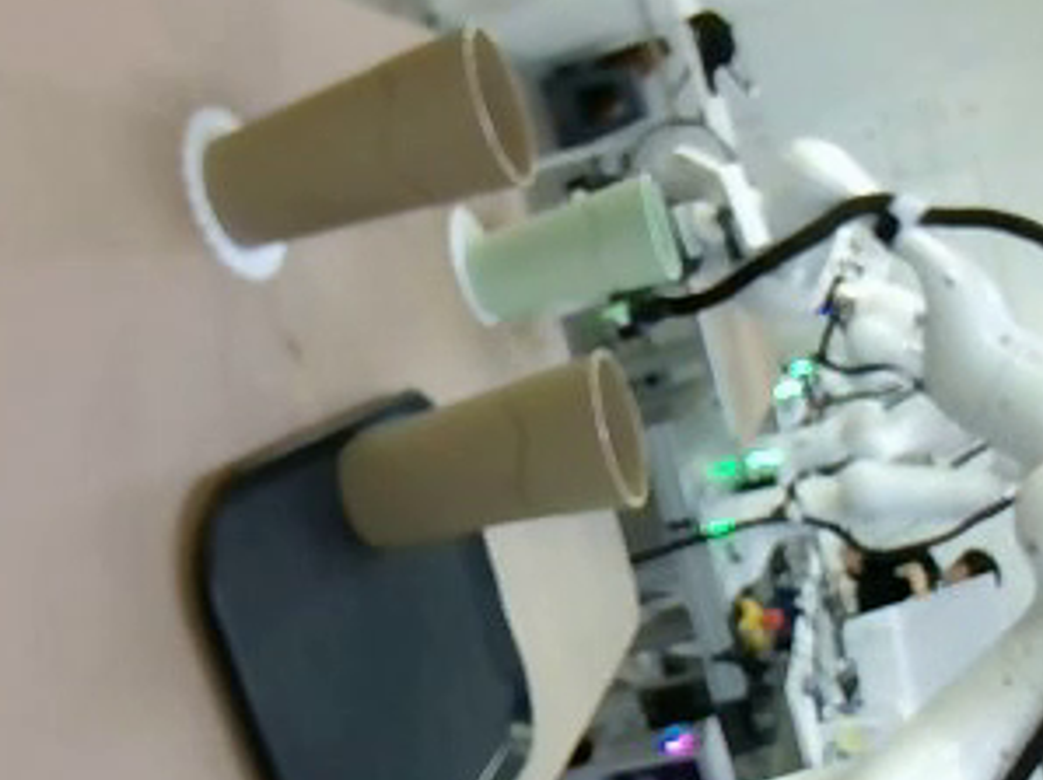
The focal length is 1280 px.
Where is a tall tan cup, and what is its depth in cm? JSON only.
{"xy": [418, 131], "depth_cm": 59.2}
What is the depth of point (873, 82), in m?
5.121
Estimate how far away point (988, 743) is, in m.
1.059
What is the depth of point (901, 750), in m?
1.074
